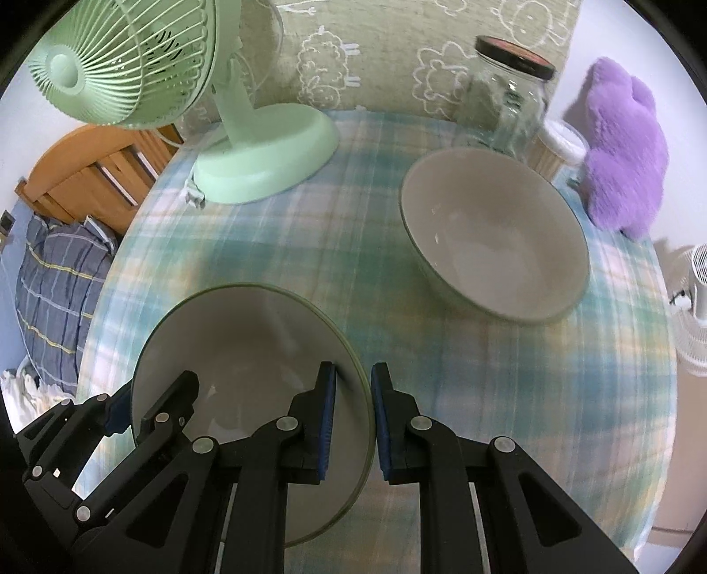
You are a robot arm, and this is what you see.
A string stretched from the tablecloth at [507, 375] to the surface at [325, 511] would measure 149mm.
The estimated depth of the tablecloth at [507, 375] from the camera is 166mm.
Going straight from the surface at [545, 146] to the surface at [309, 459] covers 306mm.
Depth comparison of the surface at [463, 401] and the surface at [377, 197]: the farther is the surface at [377, 197].
From the camera's viewpoint, the farther of the surface at [309, 459] and the surface at [514, 143] is the surface at [514, 143].
Measured from the camera, the surface at [545, 146] is 184mm away.
The surface at [325, 511] lies at roughly 85mm from the camera.
